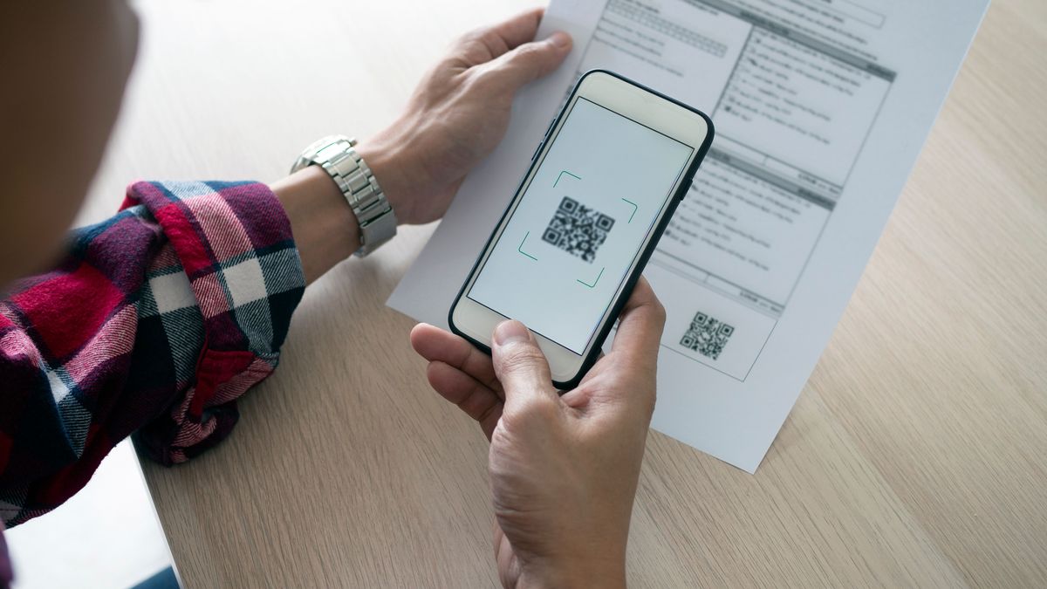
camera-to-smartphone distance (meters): 0.436
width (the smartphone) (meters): 0.067
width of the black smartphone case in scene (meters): 0.066
